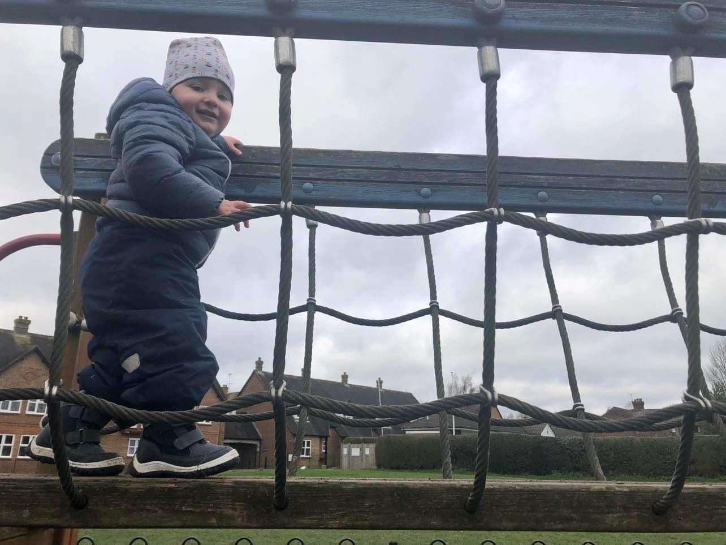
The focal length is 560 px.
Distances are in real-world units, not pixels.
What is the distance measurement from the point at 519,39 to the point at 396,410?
3.12 feet

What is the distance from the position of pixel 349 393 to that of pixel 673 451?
79.9 feet

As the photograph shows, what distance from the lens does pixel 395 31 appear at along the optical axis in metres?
1.41

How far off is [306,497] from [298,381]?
29.1 meters

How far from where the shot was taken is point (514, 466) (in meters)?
18.1

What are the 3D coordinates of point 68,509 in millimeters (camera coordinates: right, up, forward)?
(-672, -540, 1285)

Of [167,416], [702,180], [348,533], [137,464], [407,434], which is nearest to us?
[167,416]

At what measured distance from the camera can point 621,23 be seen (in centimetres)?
140

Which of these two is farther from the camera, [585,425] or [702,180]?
[702,180]

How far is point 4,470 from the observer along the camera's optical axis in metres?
21.4

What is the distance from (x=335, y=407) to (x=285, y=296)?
26 cm

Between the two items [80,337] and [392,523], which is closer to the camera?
[392,523]

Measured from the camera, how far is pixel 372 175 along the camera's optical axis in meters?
2.65

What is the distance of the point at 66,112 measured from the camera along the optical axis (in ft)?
3.99

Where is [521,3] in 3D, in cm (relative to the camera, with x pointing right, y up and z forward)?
(39, 67, 140)

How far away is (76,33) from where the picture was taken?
1287mm

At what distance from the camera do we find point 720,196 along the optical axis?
8.94 feet

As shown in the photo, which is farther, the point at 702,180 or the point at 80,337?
the point at 702,180

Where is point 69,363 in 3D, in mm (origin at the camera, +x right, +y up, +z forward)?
(-1073, -333, 2062)

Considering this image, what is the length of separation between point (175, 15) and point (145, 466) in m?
1.14

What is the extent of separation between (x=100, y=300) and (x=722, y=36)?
71.4 inches

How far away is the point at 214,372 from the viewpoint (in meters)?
1.69

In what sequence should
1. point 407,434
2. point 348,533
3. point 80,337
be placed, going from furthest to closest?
point 407,434
point 348,533
point 80,337
